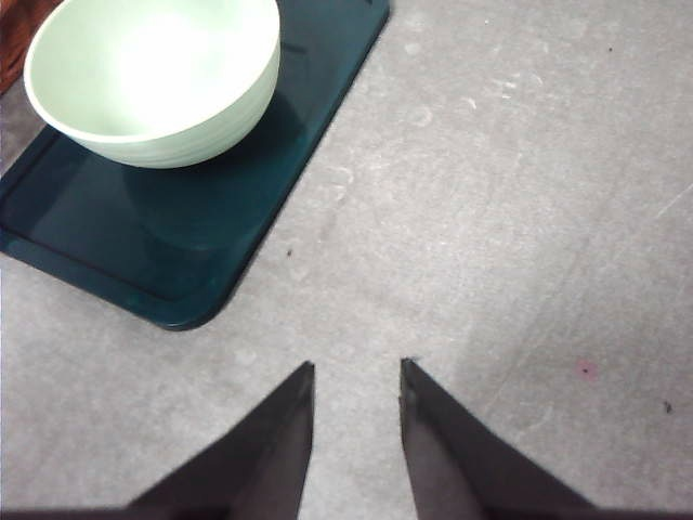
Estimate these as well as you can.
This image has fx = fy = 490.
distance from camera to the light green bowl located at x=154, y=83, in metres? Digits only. 0.302
